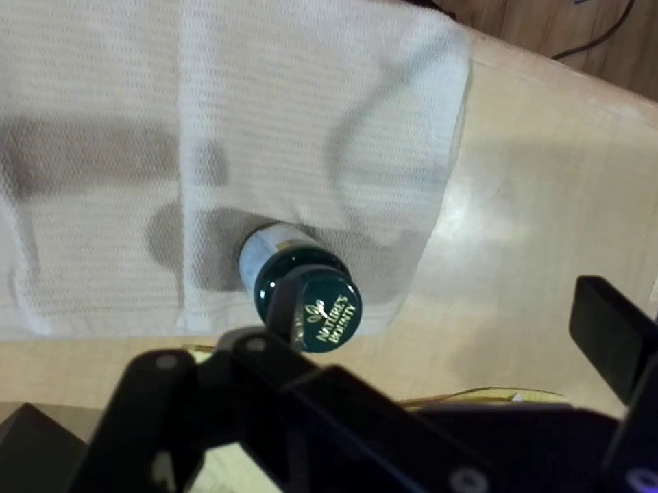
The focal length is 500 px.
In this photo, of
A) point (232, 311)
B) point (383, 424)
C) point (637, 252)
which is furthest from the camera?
point (637, 252)

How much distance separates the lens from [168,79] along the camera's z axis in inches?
11.09

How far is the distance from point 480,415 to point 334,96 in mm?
249

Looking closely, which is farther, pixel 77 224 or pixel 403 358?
pixel 403 358

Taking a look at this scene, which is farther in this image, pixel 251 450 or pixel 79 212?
pixel 79 212

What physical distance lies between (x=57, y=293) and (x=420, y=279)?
0.230m

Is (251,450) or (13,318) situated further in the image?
(13,318)

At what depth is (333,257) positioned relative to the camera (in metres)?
0.246

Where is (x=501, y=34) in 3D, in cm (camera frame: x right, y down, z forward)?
(41.0, -50.5, 118.5)

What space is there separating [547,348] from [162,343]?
29.9 cm

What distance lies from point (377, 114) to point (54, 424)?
0.902 feet

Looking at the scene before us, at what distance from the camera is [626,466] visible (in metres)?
0.071

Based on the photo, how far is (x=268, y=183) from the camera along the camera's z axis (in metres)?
0.309

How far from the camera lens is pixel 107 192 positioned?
0.286 metres

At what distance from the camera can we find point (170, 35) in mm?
277

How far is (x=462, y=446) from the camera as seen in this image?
0.247ft

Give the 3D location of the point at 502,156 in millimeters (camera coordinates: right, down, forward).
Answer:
(125, -65, 358)

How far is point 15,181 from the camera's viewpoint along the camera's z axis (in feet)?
0.891

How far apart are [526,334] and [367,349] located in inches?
5.39

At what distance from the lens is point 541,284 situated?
1.287 ft

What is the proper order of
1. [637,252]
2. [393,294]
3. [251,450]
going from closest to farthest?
[251,450], [393,294], [637,252]

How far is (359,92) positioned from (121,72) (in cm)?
13.6

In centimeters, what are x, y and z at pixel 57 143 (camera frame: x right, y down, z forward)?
(-14.5, -5.5, 27.4)
